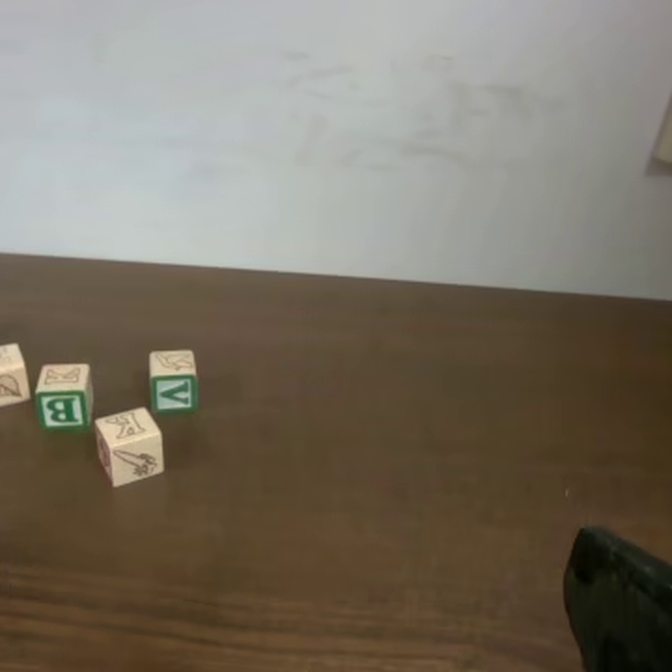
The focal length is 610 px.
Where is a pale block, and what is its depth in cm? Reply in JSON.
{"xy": [126, 430], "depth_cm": 34.3}
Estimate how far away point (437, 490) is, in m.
0.359
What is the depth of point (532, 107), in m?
0.541
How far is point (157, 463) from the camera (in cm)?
35.2
